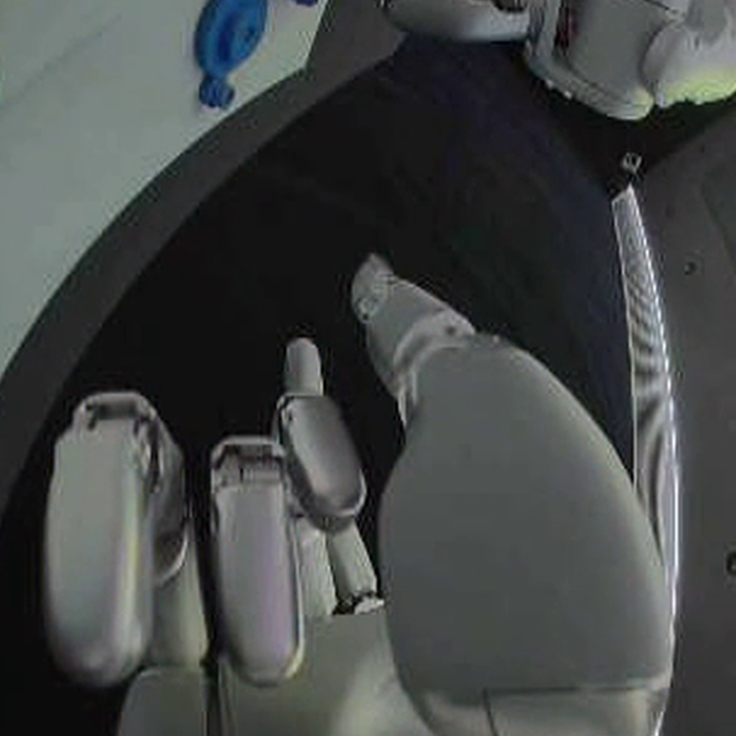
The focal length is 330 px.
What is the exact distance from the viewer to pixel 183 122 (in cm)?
20.0

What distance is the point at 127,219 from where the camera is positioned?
20.5 centimetres

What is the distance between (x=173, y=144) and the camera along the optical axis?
20.4 cm

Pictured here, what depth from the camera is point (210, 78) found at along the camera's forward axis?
0.620 ft

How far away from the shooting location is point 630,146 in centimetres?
192.6

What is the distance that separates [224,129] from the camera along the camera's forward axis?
0.27 meters
